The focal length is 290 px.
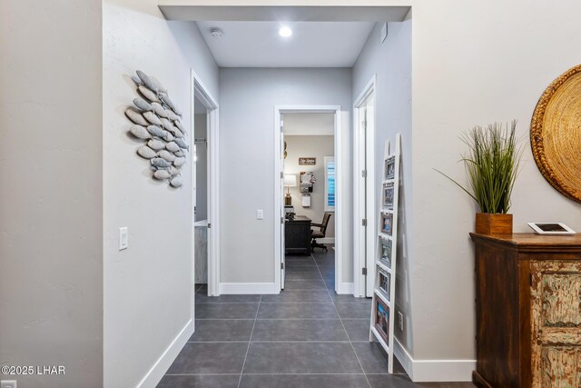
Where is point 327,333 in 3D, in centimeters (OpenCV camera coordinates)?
(33, 126, 263)

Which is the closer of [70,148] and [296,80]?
[70,148]

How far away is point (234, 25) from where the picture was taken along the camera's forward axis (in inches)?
111

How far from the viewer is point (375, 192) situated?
2.98 metres

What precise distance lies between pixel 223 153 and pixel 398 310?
2.64 m

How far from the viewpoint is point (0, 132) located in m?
1.34

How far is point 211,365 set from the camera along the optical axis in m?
2.14

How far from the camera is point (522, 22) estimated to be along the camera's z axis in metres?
1.97

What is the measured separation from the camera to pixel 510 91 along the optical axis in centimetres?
198

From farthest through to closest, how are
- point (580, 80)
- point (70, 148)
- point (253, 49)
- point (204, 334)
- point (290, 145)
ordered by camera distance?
point (290, 145) > point (253, 49) > point (204, 334) > point (580, 80) > point (70, 148)

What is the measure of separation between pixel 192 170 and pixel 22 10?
156 centimetres

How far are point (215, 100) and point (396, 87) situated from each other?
7.07 feet

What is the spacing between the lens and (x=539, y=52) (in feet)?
6.47

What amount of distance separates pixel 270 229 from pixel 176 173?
174cm

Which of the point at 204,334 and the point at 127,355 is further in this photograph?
the point at 204,334

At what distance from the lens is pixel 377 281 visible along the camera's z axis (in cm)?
248

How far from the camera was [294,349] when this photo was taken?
2367 millimetres

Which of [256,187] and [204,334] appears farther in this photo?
[256,187]

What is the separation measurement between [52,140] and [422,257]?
221 cm

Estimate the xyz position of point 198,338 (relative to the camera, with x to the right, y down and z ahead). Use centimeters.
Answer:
(-81, 127, 256)

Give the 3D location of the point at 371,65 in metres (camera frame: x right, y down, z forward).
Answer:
(0.81, -1.27, 2.90)

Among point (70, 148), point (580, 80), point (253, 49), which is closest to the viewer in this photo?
point (70, 148)

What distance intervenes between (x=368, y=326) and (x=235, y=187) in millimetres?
2181
